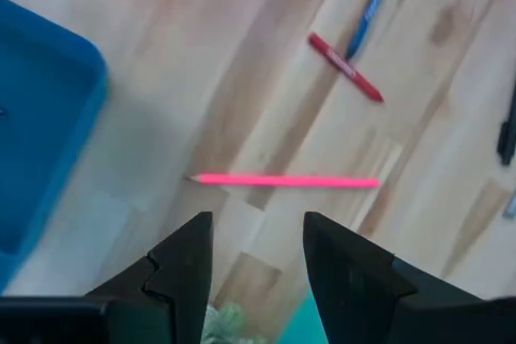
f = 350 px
Question: Project the centers of the pink pencil located at column 210, row 178 and the blue pen located at column 374, row 1 onto the image's horizontal axis. Which end of the resulting interval, right or left, comes from the blue pen located at column 374, row 1?
Answer: right

Question: Turned upside down, would this picture show the black pen located at column 512, row 124 on the gripper's left?
Answer: yes

Question: If the box drawn around the black pen located at column 512, row 124 is expanded until it covers the pink pencil located at column 210, row 178 too, which vertical edge of the box stays where it was, the left or right one?
Answer: right

Question: If the robot was trying to centre the blue pen located at column 374, row 1, did its aim overshoot to the left?
Answer: yes

